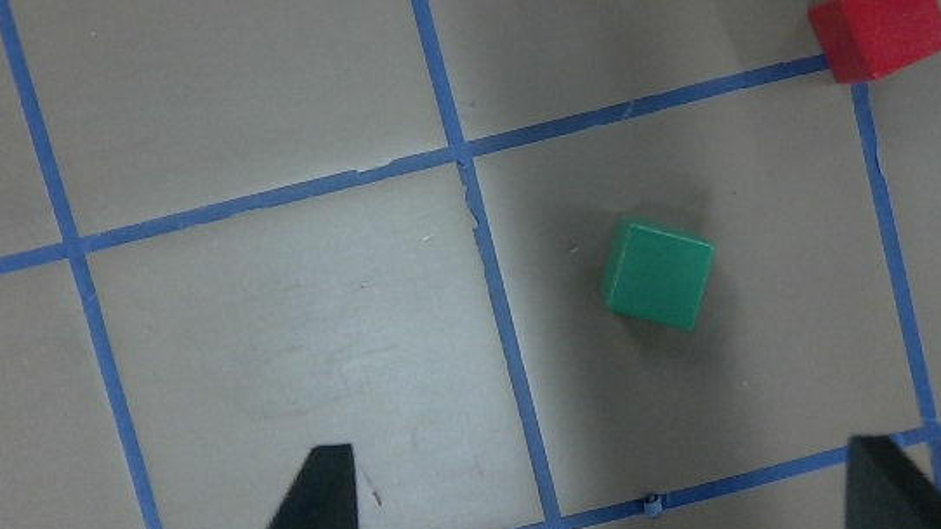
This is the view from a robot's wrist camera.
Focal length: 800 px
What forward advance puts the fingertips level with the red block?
Around 28 cm
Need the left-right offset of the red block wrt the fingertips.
17 cm to the right
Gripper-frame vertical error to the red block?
10 cm up
